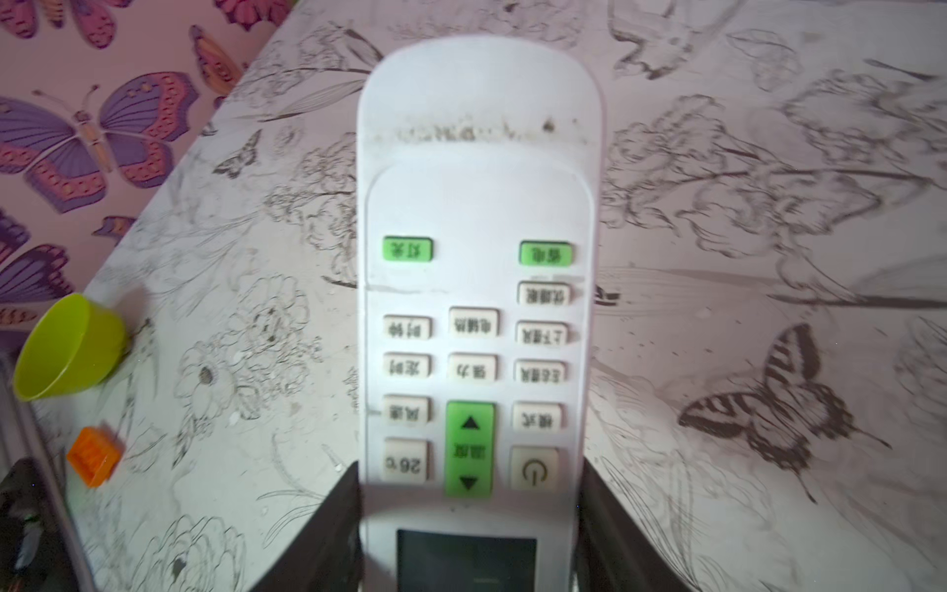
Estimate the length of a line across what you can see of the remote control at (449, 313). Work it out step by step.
True size ≈ 5.3 cm
Endpoints: (357, 313), (592, 313)
Size in pixels = 592 − 357 = 235 px
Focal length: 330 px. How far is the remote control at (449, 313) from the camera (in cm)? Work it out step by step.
Distance = focal length × true size ÷ size in pixels = 330 × 5.3 ÷ 235 = 7.4 cm
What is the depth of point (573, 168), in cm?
7.2
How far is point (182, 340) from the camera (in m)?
0.38
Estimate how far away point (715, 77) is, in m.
0.27
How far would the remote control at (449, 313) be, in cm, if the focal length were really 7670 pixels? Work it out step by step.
Distance = focal length × true size ÷ size in pixels = 7670 × 5.3 ÷ 235 = 173.0 cm
